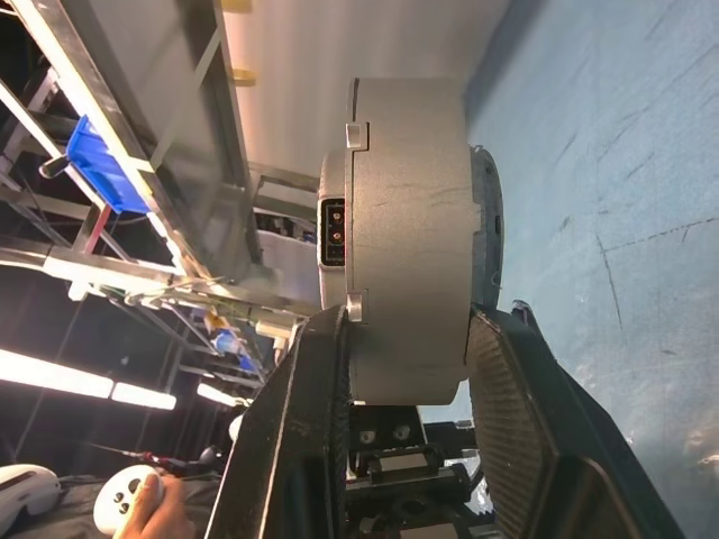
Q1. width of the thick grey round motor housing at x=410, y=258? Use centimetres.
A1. Somewhere near 4.2 cm.

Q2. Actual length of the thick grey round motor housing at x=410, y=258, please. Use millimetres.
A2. Maybe 79 mm.

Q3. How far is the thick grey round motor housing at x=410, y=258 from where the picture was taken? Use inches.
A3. The depth is 3.6 in.

